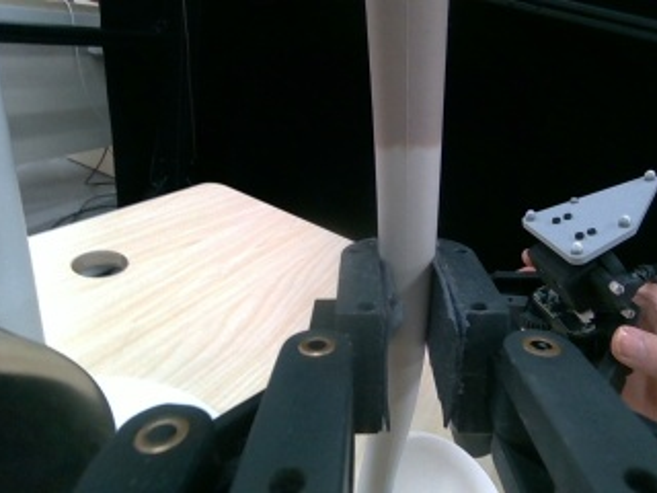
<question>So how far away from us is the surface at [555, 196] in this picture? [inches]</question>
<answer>42.4 inches</answer>
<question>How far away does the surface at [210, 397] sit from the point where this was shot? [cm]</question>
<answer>34.4 centimeters</answer>
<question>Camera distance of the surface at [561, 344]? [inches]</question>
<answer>2.7 inches</answer>
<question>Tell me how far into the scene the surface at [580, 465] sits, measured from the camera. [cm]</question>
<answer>4.7 centimeters</answer>
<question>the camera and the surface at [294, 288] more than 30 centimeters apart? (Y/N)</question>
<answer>Y</answer>
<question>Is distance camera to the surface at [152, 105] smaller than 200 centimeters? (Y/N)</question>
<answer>Y</answer>
